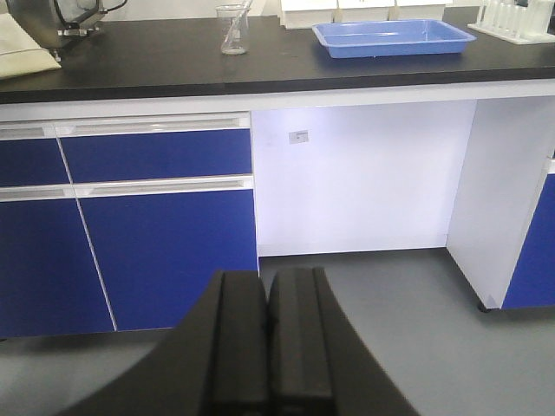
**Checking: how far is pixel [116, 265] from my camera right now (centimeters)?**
Roughly 101.4 centimeters

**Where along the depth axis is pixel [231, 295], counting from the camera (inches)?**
Roughly 4.0 inches

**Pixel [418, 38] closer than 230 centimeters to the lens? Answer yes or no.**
Yes

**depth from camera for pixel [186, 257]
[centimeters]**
Roughly 102.0 centimeters

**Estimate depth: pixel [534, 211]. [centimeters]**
Roughly 102.1 centimeters

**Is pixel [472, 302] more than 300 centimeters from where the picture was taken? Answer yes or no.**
No

